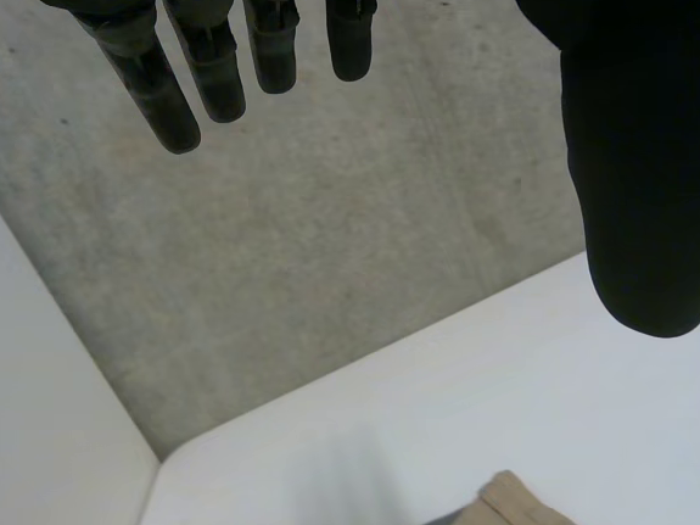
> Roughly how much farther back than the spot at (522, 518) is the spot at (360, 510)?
0.077m
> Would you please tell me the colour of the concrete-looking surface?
The concrete-looking surface is grey.
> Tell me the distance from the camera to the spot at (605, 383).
0.480m
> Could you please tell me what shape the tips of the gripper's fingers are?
The tips of the fingers are rounded.
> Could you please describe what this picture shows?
The picture shows the dark fingers of a robotic hand at the top, in front of a grey concrete-looking surface and plain white surfaces, with part of a tan object at the bottom edge.
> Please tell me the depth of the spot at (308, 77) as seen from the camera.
0.638m
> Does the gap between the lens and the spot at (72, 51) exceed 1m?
nope
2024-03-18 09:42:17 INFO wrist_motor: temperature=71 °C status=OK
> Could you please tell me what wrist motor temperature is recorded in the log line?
The recorded wrist motor temperature is 71 °C.
